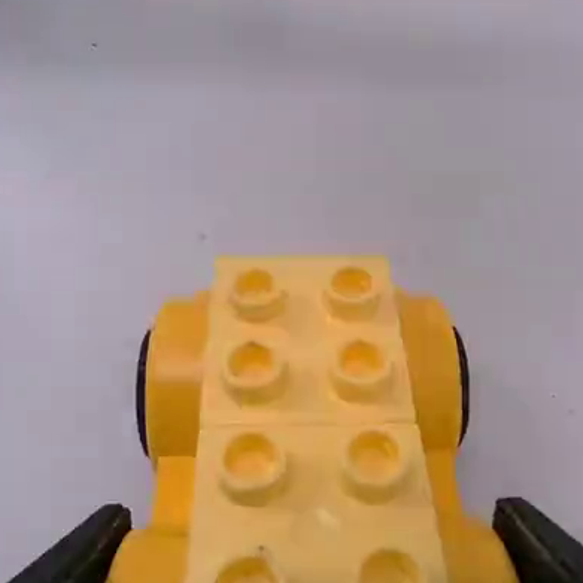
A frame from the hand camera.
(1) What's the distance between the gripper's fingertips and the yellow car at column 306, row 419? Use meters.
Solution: 0.024m
